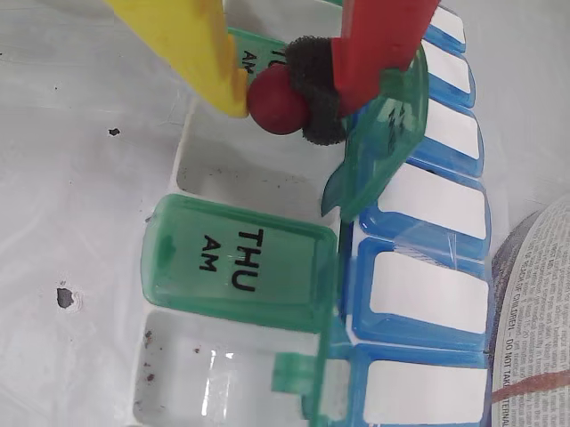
Checking: how far is the spot at (24, 276) from my camera right now? No need to be exact. Tell me briefly.
Approximately 117 millimeters.
